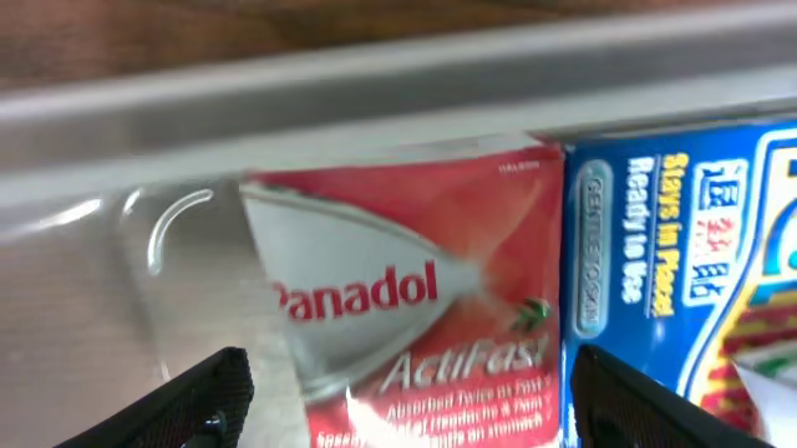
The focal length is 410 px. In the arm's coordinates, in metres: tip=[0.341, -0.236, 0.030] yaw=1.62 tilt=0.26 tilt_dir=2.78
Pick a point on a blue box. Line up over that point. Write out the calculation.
Blue box: at (679, 280)
Where the gripper would land: (397, 367)
Error right in the image: about 0.072 m
Error up in the image: about 0.018 m
Image right, in the arm's axes = (cos(yaw), sin(yaw)) = (cos(1.62), sin(1.62)) = (-0.049, 0.999)
Image up, in the arm's axes = (-sin(yaw), cos(yaw)) = (-0.999, -0.049)
Move = error right * image right + error up * image up = 0.072 * (-0.049, 0.999) + 0.018 * (-0.999, -0.049) = (-0.022, 0.071) m
New position = tip + move = (0.341, -0.236) + (-0.022, 0.071) = (0.319, -0.165) m
Distance to move = sqrt((-0.022)^2 + 0.071^2) = 0.074 m
Lined up before the move (within 0.02 m)? 0.074 >= 0.02, so no
